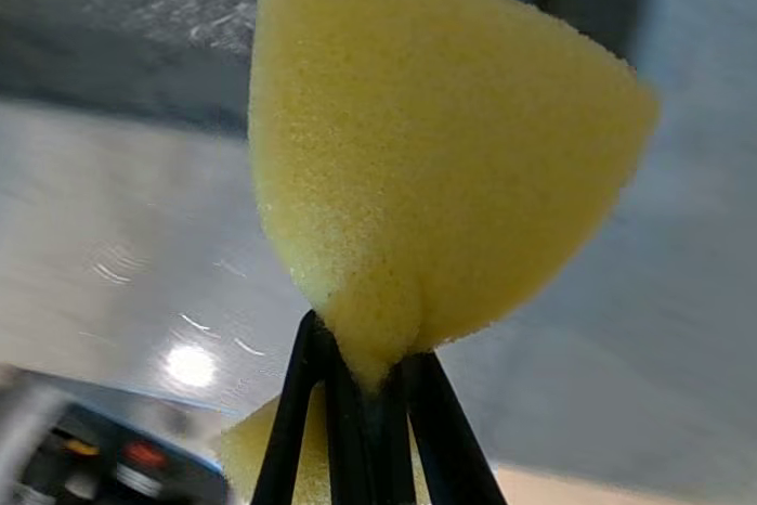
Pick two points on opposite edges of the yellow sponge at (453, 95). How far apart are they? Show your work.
Physical size: about 5.2 cm
Endpoints: (261, 217), (565, 25)
Size in pixels = sqrt((565 - 261)^2 + (217 - 25)^2) = 360 px
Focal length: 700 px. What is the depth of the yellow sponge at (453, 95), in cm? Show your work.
Distance from the camera = focal length * physical size / size in pixels = 700 * 5.2 / 360 = 10.1 cm
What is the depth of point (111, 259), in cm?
26.5
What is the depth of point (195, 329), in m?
0.266
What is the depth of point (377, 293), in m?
0.100
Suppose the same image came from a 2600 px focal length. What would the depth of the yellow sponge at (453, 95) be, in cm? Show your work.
Distance from the camera = focal length * physical size / size in pixels = 2600 * 5.2 / 360 = 37.6 cm
